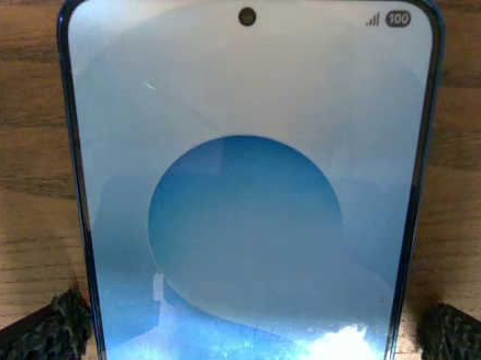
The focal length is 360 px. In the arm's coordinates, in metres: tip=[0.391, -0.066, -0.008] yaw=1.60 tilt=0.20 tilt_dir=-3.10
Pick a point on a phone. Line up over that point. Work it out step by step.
Phone: pixel (250, 103)
Going straight down, the gripper lands at: (251, 324)
Error right in the image ≈ 0.000 m
Error up in the image ≈ 0.057 m
Image right, in the arm's axes = (cos(yaw), sin(yaw)) = (cos(1.60), sin(1.60)) = (-0.029, 1.000)
Image up, in the arm's axes = (-sin(yaw), cos(yaw)) = (-1.000, -0.029)
Move = error right * image right + error up * image up = 0.000 * (-0.029, 1.000) + 0.057 * (-1.000, -0.029) = (-0.057, -0.002) m
Target = tip + move = (0.391, -0.066) + (-0.057, -0.002) = (0.334, -0.068) m
Length of the move = sqrt((-0.057)^2 + (-0.002)^2) = 0.057 m
Lined up to begin with (within 0.02 m)? 0.057 >= 0.02, so no
